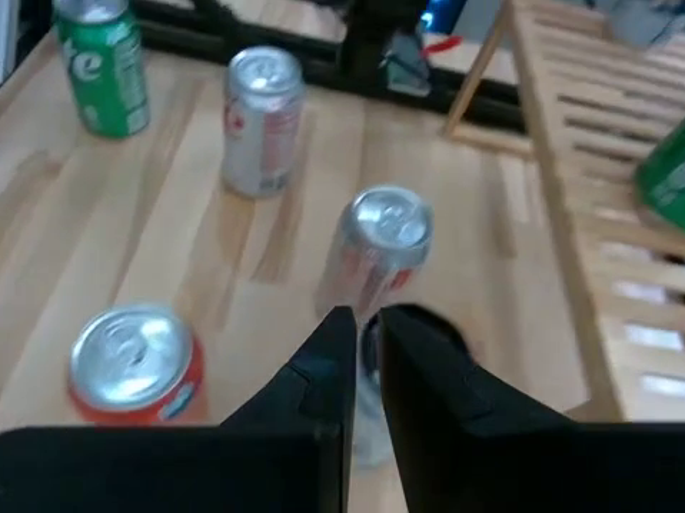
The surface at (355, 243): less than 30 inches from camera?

yes

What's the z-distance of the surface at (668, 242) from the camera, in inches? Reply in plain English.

The estimated depth of the surface at (668, 242) from the camera is 10.7 inches.

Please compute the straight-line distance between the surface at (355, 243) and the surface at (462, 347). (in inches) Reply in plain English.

Measured in 3D, the distance from the surface at (355, 243) to the surface at (462, 347) is 4.1 inches.

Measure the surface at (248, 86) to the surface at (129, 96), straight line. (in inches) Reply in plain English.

The distance separating the surface at (248, 86) and the surface at (129, 96) is roughly 5.4 inches.

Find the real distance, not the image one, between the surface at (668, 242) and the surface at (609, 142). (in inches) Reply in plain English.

The surface at (609, 142) lies at a distance from the surface at (668, 242) of about 3.3 inches.

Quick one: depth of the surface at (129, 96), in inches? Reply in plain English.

The camera depth at the surface at (129, 96) is 16.2 inches.

